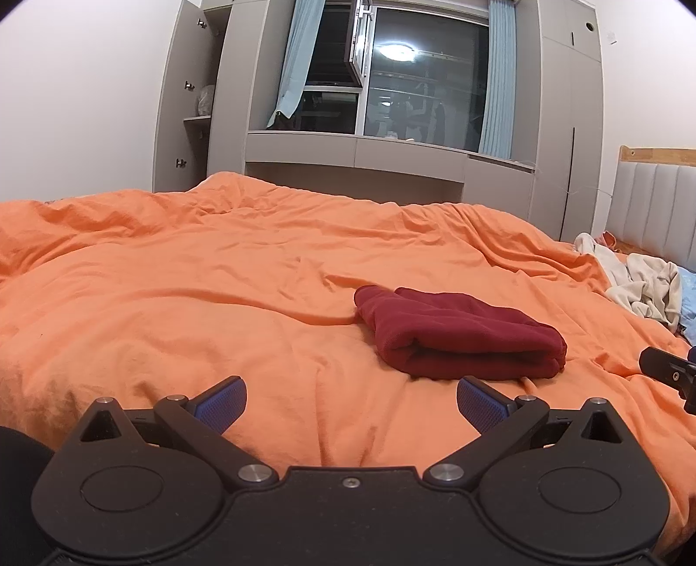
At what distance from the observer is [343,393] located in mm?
217

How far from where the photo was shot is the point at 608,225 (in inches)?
51.48

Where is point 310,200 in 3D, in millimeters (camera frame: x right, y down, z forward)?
(-148, -331, 1275)

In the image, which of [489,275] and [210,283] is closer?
[210,283]

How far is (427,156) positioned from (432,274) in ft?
4.389

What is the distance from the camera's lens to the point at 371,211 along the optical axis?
110.9 centimetres

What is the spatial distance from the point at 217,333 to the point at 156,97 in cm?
207.6

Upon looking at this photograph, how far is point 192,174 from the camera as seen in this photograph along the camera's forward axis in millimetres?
2118

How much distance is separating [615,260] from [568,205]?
1.136 meters

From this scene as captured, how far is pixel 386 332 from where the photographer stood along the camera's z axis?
27.9 cm

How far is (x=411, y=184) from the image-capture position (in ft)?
6.478

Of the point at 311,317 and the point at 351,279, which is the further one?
the point at 351,279

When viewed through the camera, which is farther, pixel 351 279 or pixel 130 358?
pixel 351 279

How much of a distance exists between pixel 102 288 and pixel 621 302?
105.1 cm

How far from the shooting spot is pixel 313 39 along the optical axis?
6.425 ft

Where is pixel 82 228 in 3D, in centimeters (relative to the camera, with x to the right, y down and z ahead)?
(-59.6, -13.3, 54.8)

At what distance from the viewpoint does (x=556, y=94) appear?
156.4cm

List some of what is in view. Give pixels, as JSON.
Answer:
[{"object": "orange duvet", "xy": [173, 283]}]
